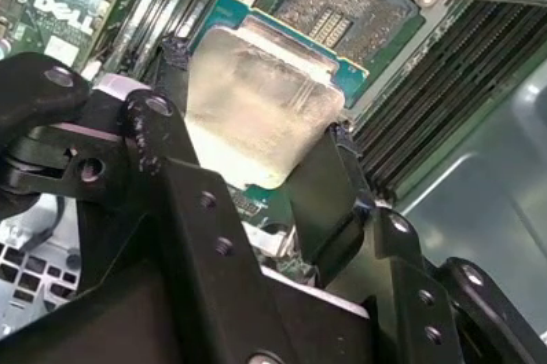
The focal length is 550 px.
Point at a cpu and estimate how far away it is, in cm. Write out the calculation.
Position in the image: (259, 103)
Edges: (189, 64), (318, 137)
Apparent size = √((318 - 189)² + (137 - 64)²) = 148 px
Real size ≈ 4.1 cm
Depth = focal length · real size / apparent size = 550 · 4.1 / 148 = 15.2 cm
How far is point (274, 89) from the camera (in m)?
0.14
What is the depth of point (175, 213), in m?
0.08
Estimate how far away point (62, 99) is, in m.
0.10
